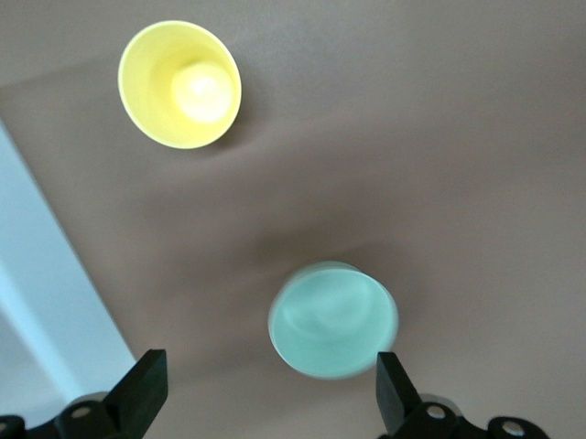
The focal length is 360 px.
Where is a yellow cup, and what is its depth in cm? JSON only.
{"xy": [179, 87], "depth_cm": 28.7}
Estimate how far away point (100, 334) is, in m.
0.338
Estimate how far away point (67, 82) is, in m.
0.292
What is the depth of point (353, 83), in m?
0.307
